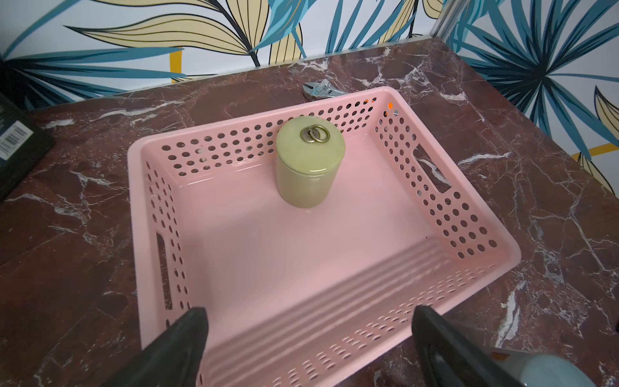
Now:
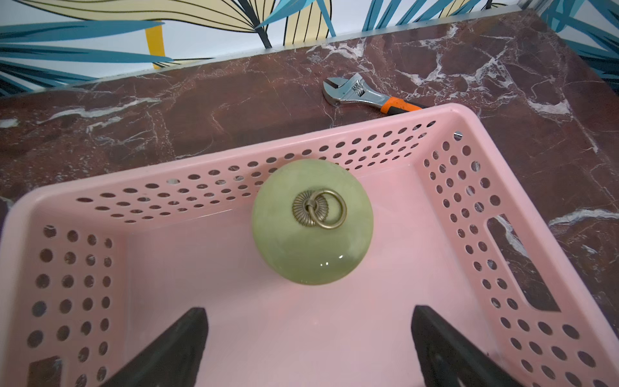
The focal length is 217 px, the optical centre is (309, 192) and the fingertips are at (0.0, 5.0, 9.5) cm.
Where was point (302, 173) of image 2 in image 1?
[302, 120]
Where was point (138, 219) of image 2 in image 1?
[188, 172]
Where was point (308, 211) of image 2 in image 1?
[309, 134]
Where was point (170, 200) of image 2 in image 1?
[214, 154]
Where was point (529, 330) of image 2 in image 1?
[442, 208]
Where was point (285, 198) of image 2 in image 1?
[295, 131]
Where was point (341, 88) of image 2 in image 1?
[315, 88]
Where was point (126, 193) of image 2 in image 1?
[191, 144]
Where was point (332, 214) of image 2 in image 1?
[322, 137]
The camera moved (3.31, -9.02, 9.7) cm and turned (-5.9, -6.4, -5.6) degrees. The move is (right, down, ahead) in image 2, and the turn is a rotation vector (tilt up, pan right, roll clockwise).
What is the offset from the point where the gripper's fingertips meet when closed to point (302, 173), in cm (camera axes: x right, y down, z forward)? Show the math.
In image 1: (302, 120)
Lens distortion: small, but non-square pixels can throw off triangulation
Depth by eye ≈ 14.4 cm
Right of the camera = (x - centre x) · depth / focal length = (302 - 309) · 14.4 / 217 = -0.5 cm
Down from the camera = (y - centre y) · depth / focal length = (173 - 192) · 14.4 / 217 = -1.3 cm
From the fingertips = (right, down, depth) - fingertips = (-0.5, -1.3, 14.4) - (0.0, 5.0, 9.5) = (-0.5, -6.3, 4.9) cm
Between the fingers? no
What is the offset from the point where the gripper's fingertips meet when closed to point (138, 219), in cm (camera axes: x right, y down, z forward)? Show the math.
In image 1: (188, 172)
Lens distortion: small
With the camera's turn undone = (188, 172) rotated by (5.9, 6.4, 5.6) degrees = (220, 141)
Shift in x = 220 - 138 = 82 px
Pixels from centre = 220 - 309 = -89 px
Depth = (focal length · move right - pixels from centre · move ahead) / shift = (217 · 3.31 - (-89) · 9.7) / 82 = (718.27 - (-863.3)) / 82 = 1581.57 / 82 = 19.3 cm
Right of the camera ≈ -15.2 cm
Down from the camera ≈ 2.2 cm
From the fingertips = (right, down, depth) - fingertips = (-15.2, 2.2, 19.3) - (0.0, 5.0, 9.5) = (-15.2, -2.8, 9.8) cm
Between the fingers? no
